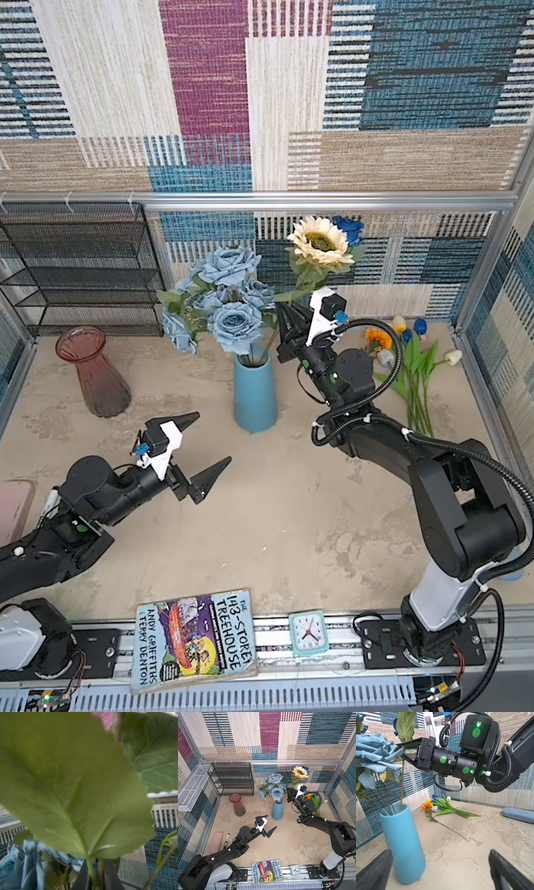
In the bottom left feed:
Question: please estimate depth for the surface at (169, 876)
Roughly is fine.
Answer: About 0.35 m.

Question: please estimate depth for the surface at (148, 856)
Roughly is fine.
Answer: About 0.38 m.

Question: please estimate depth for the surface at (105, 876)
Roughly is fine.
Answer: About 0.07 m.

